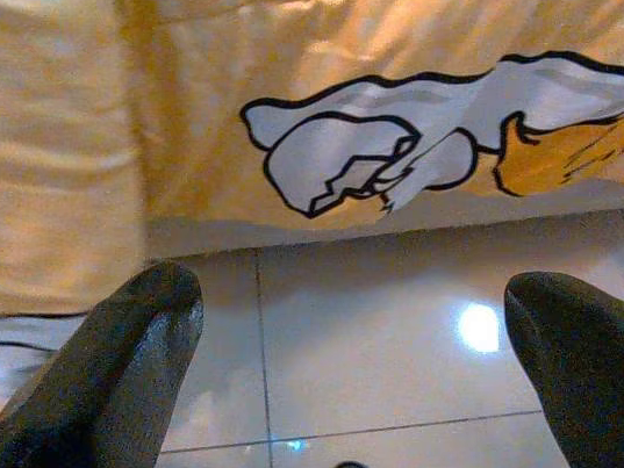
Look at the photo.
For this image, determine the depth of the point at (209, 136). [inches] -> 12.4in.
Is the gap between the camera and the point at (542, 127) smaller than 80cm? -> Yes.
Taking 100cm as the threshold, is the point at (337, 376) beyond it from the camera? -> No.
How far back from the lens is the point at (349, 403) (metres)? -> 0.629m.
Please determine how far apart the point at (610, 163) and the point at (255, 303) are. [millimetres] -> 463mm.
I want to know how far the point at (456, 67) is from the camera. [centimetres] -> 26.8cm.
